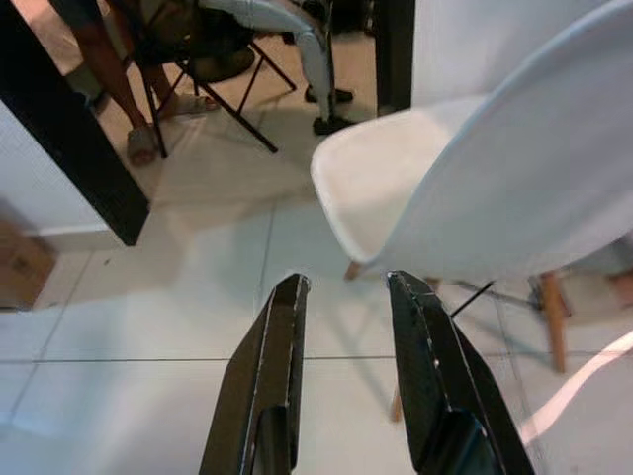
Question: How far does the camera sit from the surface at (x=419, y=129) (cm)? A rough figure will do.
Answer: 81 cm.

Question: Kindly provide the distance between the surface at (x=241, y=419) and the surface at (x=419, y=129). Measure in cm. A rough figure will do.
Answer: 81 cm.

Question: What's the depth of the surface at (x=382, y=121) in this frame (cm)? A rough figure will do.
Answer: 82 cm.

Question: Tell me which of the surface at (x=401, y=125) and the surface at (x=45, y=279) sits nearer to the lens.
Answer: The surface at (x=401, y=125).

Question: Who's farther from the camera here, the surface at (x=241, y=419) or the surface at (x=550, y=446)?
Answer: The surface at (x=550, y=446).

